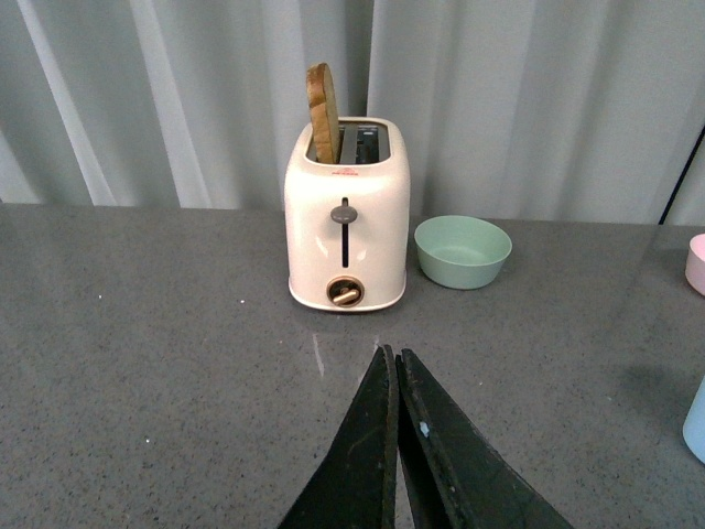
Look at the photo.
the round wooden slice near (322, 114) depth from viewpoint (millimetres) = 448
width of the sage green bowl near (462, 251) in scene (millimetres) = 114
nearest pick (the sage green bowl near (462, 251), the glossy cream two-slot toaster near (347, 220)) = glossy cream two-slot toaster
